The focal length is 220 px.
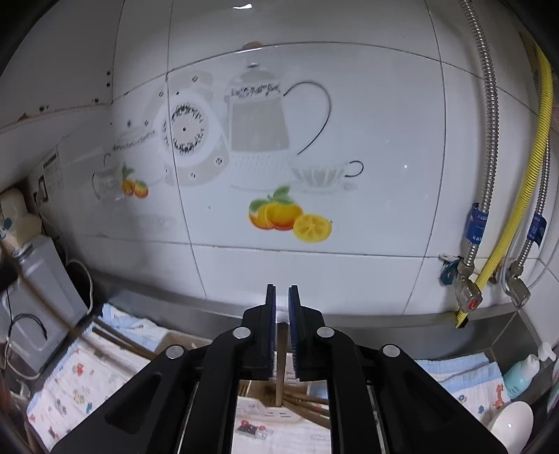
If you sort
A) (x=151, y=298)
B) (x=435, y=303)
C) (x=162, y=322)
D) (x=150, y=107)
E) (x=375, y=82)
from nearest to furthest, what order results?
(x=375, y=82)
(x=150, y=107)
(x=435, y=303)
(x=151, y=298)
(x=162, y=322)

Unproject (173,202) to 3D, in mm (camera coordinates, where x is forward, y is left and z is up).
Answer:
(274, 148, 49)

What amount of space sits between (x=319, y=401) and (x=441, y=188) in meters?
0.270

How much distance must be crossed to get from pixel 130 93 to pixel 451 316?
618 mm

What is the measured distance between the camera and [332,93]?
0.580ft

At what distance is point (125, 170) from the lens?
264 mm

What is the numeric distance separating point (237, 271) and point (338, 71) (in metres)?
0.288

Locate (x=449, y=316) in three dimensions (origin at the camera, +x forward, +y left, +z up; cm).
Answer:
(26.1, -28.8, -13.3)

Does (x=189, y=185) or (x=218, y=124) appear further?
(x=189, y=185)

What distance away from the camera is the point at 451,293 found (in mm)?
252

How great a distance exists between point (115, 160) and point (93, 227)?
19.7cm

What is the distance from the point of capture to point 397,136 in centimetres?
18.2

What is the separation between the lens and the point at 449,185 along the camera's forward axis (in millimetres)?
189

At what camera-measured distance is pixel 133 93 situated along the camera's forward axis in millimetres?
203

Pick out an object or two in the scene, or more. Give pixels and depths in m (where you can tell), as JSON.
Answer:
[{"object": "bottle", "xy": [520, 373]}, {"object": "holder", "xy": [265, 413], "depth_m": 0.209}, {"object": "cloth", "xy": [73, 384]}, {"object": "white bowl", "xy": [510, 422]}, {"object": "chopstick", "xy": [279, 379]}]

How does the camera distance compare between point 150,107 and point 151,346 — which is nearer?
point 150,107

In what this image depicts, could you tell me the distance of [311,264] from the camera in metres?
0.276

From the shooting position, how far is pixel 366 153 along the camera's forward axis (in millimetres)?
199
